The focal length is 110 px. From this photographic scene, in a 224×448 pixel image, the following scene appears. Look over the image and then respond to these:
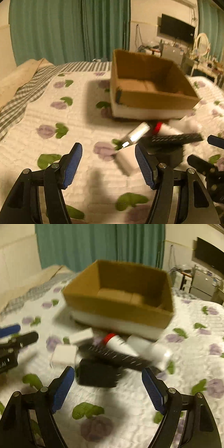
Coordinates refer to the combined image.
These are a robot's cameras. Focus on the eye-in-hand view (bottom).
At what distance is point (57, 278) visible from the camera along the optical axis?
1.698 ft

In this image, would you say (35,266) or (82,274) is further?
(35,266)

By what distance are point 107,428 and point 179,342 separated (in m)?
0.234

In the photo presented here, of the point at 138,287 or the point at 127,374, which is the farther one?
the point at 138,287

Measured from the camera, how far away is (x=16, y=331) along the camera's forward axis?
0.145 m

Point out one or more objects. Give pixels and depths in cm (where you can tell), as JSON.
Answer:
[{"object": "carton", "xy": [120, 306], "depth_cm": 17.5}, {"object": "bed", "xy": [204, 362]}, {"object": "black box", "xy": [98, 376], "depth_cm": 16.1}, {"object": "red-capped bottle", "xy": [119, 342], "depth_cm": 21.5}, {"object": "comb", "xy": [117, 356], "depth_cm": 17.4}, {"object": "white block", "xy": [64, 355], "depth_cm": 19.2}]

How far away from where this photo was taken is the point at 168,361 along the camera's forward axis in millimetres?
171

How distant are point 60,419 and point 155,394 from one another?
14.7 cm

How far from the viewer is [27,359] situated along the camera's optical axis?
0.181 m

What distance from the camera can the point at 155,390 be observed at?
7.4 cm

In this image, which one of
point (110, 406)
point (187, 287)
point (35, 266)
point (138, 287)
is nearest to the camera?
point (110, 406)

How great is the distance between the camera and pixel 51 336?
24.1 centimetres

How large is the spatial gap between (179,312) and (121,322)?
22.0cm

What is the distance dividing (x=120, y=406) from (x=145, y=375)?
8.4 cm

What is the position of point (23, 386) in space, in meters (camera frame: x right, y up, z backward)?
(-0.158, -0.088, -0.125)

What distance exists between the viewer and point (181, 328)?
25.3 cm

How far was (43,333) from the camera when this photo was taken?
0.243 m

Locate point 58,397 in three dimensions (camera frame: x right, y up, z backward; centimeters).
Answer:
(-4.2, -4.8, -6.6)
